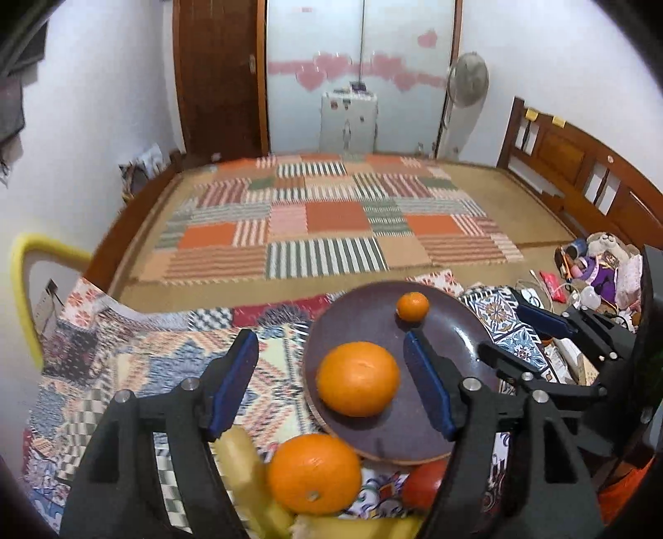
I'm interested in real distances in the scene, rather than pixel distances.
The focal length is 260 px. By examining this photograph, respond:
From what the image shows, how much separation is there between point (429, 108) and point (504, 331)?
83.39 inches

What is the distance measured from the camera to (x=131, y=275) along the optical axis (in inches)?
21.89

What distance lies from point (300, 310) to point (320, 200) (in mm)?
446

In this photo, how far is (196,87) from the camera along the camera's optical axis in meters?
1.74

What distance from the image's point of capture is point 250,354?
10.0 centimetres

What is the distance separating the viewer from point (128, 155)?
1.25m

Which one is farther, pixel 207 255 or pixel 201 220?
pixel 201 220

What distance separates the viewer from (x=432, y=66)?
1453 millimetres

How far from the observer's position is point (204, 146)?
220.0 cm

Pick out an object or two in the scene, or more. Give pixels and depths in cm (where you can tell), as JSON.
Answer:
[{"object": "red fruit", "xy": [422, 483]}, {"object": "small mandarin", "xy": [412, 307], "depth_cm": 25.1}, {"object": "wooden headboard", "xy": [580, 174]}, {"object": "patchwork mat", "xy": [323, 224], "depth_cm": 73.1}, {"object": "dark purple plate", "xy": [451, 344], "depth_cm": 24.1}]

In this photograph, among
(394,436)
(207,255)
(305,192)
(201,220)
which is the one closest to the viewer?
(394,436)

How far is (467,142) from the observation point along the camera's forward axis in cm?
164.5

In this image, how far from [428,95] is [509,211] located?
4.558 feet

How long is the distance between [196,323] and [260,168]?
0.78 meters

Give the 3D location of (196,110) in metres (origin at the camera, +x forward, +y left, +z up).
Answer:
(1.906, 1.347, 1.559)

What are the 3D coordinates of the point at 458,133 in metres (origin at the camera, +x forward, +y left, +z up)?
(1.674, -1.021, 1.089)

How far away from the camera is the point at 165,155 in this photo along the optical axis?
1.88 meters

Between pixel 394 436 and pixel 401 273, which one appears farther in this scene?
pixel 401 273
